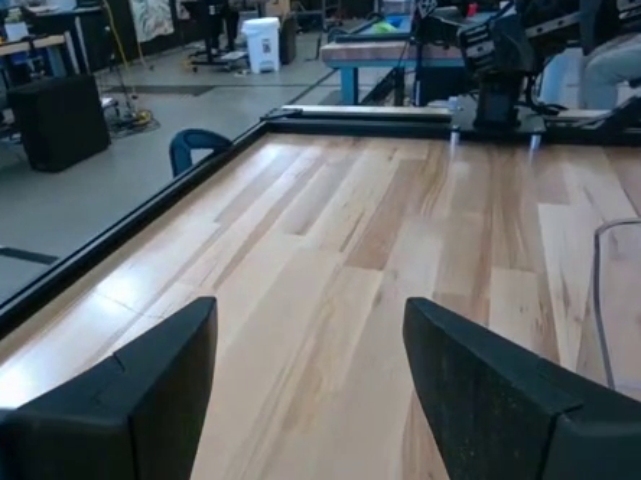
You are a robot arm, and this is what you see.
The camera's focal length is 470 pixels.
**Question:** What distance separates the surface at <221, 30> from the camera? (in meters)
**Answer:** ~4.858 meters

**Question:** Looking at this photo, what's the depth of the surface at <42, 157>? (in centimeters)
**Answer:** ~302.7 centimeters

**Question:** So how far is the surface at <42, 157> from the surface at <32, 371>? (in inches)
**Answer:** ~128.2 inches

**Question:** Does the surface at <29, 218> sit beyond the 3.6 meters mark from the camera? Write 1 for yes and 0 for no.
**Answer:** 0

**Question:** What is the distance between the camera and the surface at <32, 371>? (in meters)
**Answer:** ~0.328 meters

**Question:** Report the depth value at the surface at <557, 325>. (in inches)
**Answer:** ~14.1 inches

